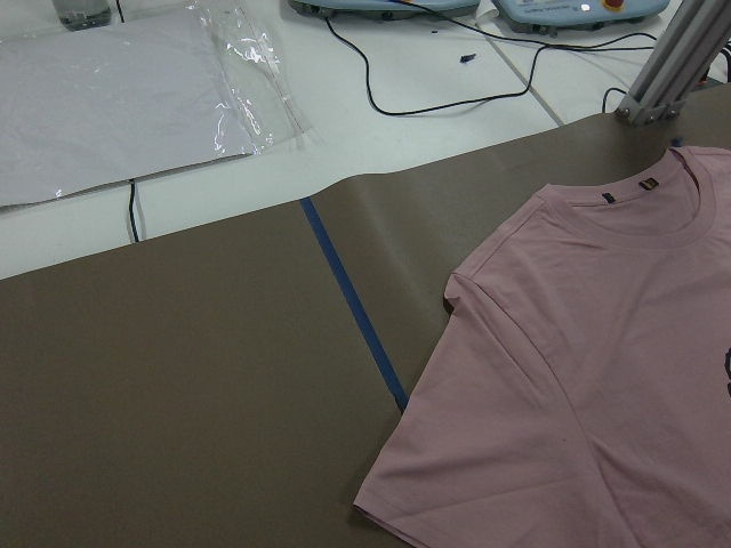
Operator: Would you say the surface at 33,315 or the surface at 302,159 is farther from the camera?
Robot: The surface at 302,159
Operator: Would you say the surface at 418,54 or the surface at 134,103 is farther from the camera?
Robot: The surface at 418,54
Operator: Would you say the surface at 515,133 or the surface at 63,159 is farther from the camera?
Robot: The surface at 515,133
Operator: How much distance separates the camera from the surface at 311,126? In cm, please.
Robot: Around 68.8 cm
